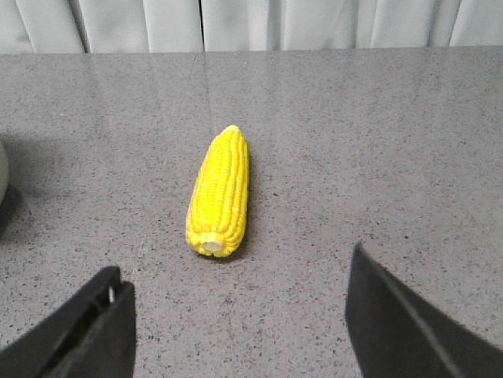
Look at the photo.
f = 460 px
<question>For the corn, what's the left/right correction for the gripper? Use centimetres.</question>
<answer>1.5 centimetres left</answer>
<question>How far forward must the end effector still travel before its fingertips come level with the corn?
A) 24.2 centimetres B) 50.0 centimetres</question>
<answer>A</answer>
